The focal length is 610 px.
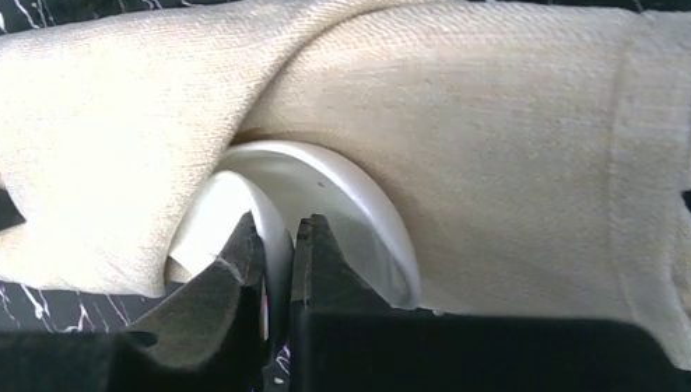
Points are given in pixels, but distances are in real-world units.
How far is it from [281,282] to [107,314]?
0.579 feet

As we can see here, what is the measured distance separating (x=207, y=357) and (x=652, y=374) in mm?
45

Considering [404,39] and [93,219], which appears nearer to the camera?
[404,39]

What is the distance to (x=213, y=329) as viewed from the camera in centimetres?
7.8

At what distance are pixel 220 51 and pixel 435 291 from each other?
0.250ft

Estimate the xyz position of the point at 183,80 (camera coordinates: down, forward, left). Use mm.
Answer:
(-29, 147, 40)

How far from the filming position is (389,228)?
13.4 cm

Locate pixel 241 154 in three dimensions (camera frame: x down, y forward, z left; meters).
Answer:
(-0.010, 0.147, 0.026)

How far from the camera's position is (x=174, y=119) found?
152 mm

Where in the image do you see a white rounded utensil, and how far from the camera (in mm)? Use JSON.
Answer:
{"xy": [346, 192], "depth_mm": 134}

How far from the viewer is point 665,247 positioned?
4.41 inches

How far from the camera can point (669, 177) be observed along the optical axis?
106 mm

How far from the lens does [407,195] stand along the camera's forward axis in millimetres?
137

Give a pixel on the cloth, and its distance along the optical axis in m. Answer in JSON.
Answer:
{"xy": [521, 130], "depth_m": 0.116}

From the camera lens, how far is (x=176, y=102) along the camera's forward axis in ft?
0.492

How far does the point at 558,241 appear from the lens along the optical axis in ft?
0.404

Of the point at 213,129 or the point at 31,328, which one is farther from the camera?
the point at 31,328

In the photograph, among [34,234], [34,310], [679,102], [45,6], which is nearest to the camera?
[679,102]
